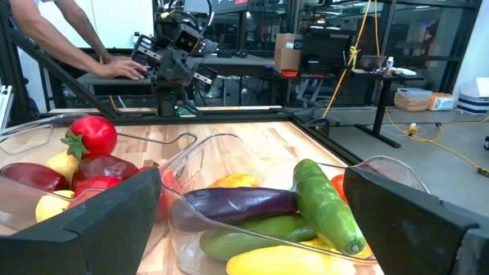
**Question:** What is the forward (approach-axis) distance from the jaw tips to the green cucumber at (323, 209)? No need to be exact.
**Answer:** about 4 in

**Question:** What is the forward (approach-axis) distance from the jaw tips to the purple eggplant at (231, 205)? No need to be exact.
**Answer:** about 5 in

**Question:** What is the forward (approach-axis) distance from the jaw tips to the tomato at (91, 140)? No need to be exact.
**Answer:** about 10 in

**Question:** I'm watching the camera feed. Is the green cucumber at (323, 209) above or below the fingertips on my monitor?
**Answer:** below

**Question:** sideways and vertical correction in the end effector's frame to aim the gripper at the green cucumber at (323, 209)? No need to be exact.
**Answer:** 3 in right and 3 in down

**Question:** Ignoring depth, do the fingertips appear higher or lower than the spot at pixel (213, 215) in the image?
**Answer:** higher

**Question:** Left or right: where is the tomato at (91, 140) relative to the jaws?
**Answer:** left

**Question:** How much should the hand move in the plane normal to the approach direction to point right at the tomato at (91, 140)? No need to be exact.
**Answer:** 8 in left and 3 in down

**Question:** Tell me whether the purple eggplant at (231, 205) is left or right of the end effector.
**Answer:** left

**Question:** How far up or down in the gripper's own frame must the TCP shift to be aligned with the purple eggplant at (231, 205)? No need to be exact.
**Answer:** 4 in down

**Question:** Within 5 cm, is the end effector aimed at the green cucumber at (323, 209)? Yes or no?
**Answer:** no

